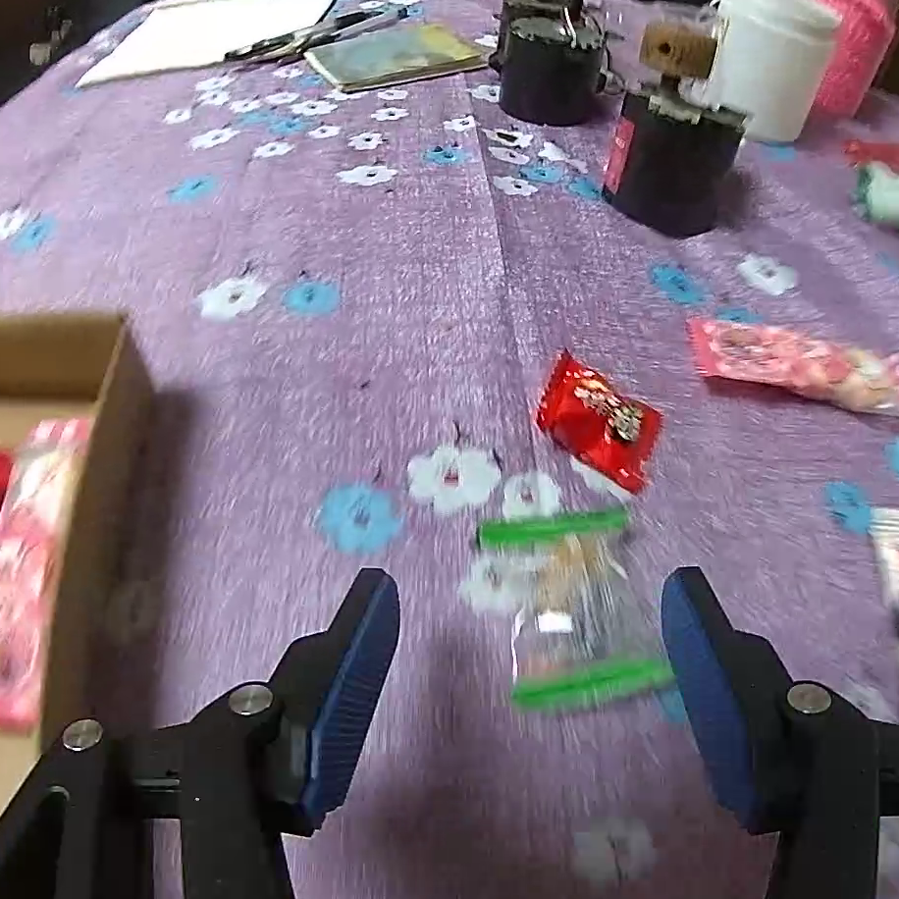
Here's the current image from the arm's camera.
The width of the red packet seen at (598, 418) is 2.4 centimeters.
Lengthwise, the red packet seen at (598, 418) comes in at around 4.0 centimeters.
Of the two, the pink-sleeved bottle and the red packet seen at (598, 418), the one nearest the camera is the red packet.
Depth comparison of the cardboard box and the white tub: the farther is the white tub.
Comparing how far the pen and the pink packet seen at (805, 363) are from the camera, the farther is the pen.
